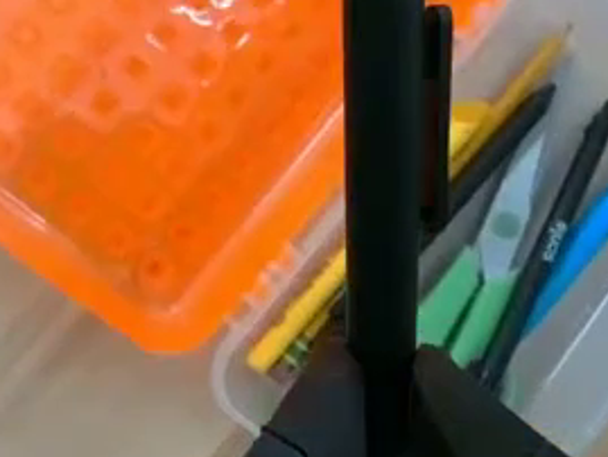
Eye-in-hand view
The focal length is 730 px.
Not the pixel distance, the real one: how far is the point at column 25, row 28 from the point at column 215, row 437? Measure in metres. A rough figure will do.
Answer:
0.16 m.
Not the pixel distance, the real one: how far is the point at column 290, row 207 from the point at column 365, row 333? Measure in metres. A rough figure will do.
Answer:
0.18 m.
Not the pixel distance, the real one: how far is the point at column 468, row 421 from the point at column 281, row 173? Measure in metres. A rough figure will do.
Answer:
0.21 m.
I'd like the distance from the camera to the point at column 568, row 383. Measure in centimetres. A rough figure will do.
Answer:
30 cm.
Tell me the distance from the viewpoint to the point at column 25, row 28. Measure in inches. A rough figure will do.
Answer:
10 in.
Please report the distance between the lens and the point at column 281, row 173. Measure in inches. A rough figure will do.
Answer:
11 in.
